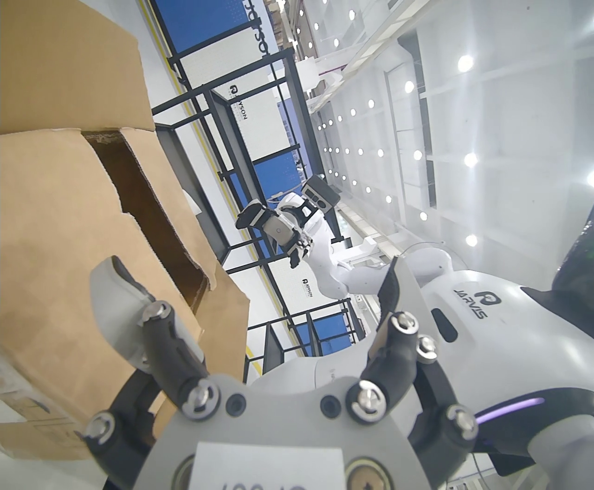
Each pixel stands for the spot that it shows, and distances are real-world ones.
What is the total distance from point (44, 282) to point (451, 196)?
5.851 metres

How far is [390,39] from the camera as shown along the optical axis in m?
4.164

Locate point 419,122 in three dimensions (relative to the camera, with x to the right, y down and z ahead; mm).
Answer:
(2916, -2718, 4604)

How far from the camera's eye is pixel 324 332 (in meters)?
3.685

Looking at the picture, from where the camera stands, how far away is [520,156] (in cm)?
338.2

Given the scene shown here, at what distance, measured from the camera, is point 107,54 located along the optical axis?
216mm

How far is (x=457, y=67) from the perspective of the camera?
138.40 inches

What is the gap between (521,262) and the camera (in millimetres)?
3649

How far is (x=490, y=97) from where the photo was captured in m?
3.342

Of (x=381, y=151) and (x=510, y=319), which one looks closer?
(x=510, y=319)

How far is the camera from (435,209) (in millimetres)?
4981

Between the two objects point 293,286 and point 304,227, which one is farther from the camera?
point 293,286

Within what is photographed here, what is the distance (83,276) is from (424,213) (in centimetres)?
616.4

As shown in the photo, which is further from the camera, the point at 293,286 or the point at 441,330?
the point at 293,286

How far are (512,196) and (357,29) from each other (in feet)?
14.810

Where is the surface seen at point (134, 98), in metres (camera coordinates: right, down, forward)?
(-0.191, -0.194, 0.271)

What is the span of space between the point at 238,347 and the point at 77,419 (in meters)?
0.242
